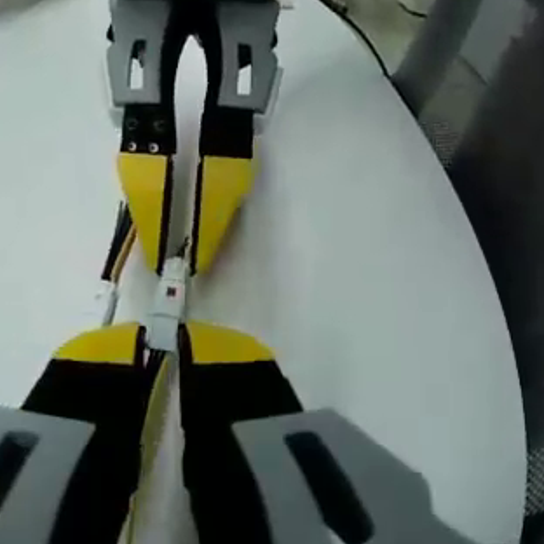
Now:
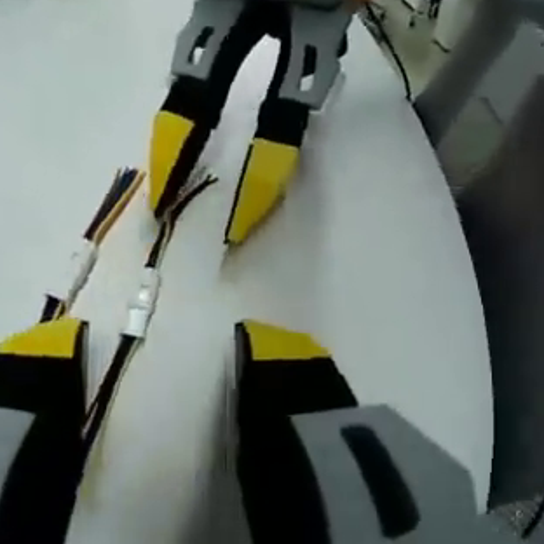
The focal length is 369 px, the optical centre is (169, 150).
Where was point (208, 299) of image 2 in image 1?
[224, 308]
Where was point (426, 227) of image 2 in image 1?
[420, 202]
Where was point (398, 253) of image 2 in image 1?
[397, 232]
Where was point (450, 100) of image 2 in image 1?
[426, 71]
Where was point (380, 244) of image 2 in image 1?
[379, 227]
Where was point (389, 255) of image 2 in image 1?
[389, 236]
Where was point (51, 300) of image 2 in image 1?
hidden
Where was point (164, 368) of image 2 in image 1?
hidden
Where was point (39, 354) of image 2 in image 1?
on the gripper
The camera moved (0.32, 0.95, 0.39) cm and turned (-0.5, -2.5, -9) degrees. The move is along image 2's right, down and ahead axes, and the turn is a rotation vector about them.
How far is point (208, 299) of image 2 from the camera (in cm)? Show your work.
In image 1: (224, 308)
Lens distortion: too large to triangulate
Depth ≈ 15.6 cm
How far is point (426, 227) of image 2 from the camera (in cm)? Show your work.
In image 1: (420, 202)
Lens distortion: too large to triangulate
Depth ≈ 18.4 cm
